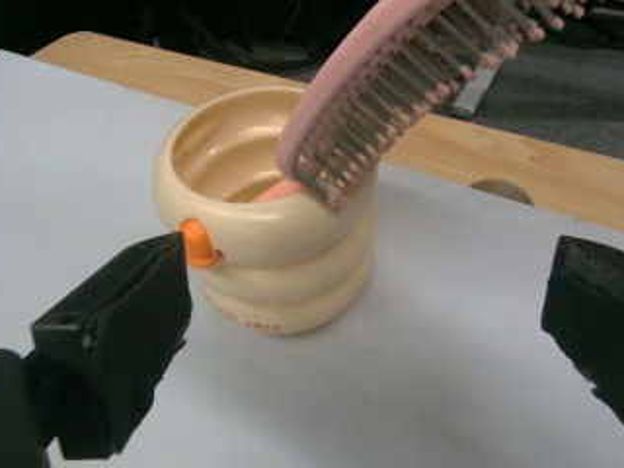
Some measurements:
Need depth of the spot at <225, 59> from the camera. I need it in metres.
1.441 m
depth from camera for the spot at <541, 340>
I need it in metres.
0.218 m
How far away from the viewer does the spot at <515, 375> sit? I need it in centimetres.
20.8 cm
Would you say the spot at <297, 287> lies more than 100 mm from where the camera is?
Yes
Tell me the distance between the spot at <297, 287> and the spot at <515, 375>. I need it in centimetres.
11.9 cm
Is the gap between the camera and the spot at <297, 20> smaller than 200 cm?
Yes
